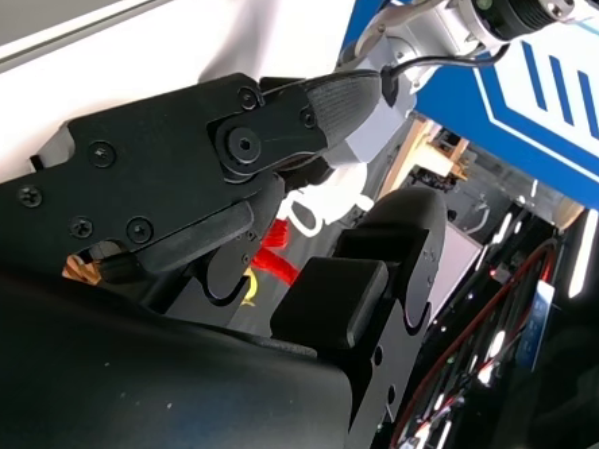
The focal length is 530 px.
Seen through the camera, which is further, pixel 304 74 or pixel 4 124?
pixel 304 74

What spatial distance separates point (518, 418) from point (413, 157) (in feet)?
10.81

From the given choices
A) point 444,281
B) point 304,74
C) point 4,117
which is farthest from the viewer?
point 444,281

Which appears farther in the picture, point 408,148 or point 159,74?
point 408,148

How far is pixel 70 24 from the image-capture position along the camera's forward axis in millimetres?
300

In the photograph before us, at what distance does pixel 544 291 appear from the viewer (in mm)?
4220

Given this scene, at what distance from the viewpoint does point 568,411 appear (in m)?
3.49

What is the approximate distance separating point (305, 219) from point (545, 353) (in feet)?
13.62

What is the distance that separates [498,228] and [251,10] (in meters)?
4.67

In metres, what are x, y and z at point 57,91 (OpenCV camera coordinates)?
(-0.131, -0.073, 0.303)

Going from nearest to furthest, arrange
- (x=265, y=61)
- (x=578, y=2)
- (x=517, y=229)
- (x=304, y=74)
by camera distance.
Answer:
(x=578, y=2), (x=265, y=61), (x=304, y=74), (x=517, y=229)

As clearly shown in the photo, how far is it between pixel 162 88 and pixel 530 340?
437.0 centimetres

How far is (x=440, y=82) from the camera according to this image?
1219mm

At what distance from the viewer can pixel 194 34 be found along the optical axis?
380mm

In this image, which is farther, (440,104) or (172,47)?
(440,104)

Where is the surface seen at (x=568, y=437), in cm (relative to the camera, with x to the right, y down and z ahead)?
(177.6, 141.2, 332.4)

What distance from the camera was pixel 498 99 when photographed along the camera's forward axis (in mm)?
1149

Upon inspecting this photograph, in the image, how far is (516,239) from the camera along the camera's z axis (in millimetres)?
4829

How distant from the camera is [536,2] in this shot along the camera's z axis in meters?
0.35

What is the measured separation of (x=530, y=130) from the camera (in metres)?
1.14

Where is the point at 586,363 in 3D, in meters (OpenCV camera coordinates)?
(2.081, 1.012, 3.657)

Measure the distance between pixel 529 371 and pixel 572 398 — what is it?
650 millimetres

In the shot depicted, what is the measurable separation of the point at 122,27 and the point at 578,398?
13.130 feet
